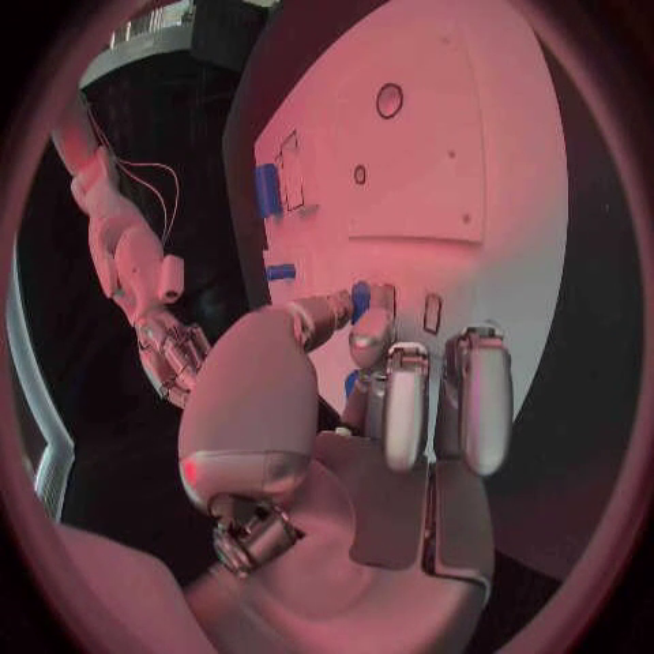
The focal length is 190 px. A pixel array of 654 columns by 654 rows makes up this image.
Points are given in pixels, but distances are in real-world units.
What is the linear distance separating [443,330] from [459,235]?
5.4cm

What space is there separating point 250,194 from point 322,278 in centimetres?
23.3

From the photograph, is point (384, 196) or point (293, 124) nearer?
point (384, 196)

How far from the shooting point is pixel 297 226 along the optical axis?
0.213 meters

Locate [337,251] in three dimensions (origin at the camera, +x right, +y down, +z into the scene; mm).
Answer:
(7, -59, 176)

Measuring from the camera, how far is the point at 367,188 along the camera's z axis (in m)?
0.131

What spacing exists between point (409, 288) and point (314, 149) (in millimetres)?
148

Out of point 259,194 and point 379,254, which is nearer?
point 379,254

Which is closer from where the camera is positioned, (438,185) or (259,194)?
(438,185)

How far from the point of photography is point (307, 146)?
160 millimetres

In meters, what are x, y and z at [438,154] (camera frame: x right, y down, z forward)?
(0.069, -0.088, 0.087)

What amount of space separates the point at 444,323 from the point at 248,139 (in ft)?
1.301

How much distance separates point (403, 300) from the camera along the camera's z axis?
0.447 feet

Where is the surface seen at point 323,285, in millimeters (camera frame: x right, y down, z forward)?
(-7, -37, 203)

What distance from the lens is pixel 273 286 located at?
29.4cm

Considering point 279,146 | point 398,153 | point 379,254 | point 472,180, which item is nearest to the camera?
point 472,180

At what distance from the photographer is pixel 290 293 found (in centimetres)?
25.8

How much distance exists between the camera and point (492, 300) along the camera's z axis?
0.090 m

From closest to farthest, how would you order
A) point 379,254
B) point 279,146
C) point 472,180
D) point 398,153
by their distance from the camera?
point 472,180 → point 398,153 → point 379,254 → point 279,146

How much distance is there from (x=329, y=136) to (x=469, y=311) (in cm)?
17.0

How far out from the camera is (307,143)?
159 mm

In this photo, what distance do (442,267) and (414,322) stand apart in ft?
0.129

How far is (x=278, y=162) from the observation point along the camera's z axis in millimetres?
199
